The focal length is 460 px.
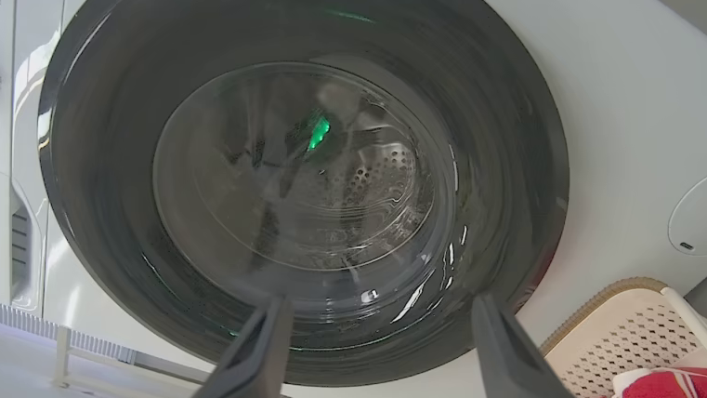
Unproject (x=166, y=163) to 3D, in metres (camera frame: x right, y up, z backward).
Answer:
(-0.174, 0.033, -0.431)

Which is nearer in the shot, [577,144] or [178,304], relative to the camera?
[577,144]

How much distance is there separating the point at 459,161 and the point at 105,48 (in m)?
0.284

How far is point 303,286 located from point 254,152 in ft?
0.538

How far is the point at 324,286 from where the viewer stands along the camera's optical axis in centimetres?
51.2

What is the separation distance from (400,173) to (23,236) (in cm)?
38.9

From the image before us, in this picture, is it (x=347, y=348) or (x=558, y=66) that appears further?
(x=347, y=348)

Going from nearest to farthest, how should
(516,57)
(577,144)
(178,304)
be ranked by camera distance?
(516,57) < (577,144) < (178,304)

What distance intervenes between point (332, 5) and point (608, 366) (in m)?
0.468

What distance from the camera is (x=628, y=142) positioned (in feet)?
1.279

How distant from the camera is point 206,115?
1.345 ft

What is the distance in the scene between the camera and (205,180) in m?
0.452

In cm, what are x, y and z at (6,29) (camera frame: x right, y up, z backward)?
(-28.1, 13.7, -37.7)

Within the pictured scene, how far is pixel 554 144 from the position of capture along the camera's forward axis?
347mm

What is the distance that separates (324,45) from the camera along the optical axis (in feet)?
1.110

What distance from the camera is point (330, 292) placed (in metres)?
0.513

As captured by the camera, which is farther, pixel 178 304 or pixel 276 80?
pixel 178 304

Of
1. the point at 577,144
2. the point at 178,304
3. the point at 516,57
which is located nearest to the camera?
the point at 516,57

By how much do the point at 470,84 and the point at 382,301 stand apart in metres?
0.261

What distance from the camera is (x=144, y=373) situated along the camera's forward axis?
1.731 m

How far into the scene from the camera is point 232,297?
1.635ft

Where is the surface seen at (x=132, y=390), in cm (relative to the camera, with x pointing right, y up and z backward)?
(-83.1, -71.6, -166.6)
